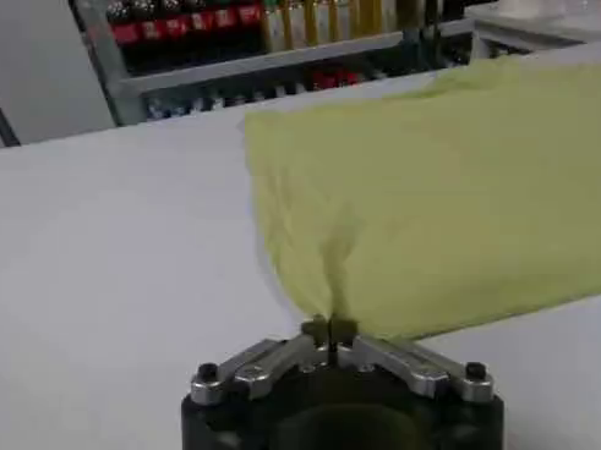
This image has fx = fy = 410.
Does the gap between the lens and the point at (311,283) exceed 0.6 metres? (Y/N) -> N.
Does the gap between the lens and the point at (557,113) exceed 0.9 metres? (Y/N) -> N.
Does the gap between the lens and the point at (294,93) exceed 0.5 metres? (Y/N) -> Y.
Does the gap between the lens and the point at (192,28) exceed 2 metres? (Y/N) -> N.
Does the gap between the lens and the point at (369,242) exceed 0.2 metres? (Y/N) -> Y.
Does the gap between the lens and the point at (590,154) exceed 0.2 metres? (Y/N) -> Y.
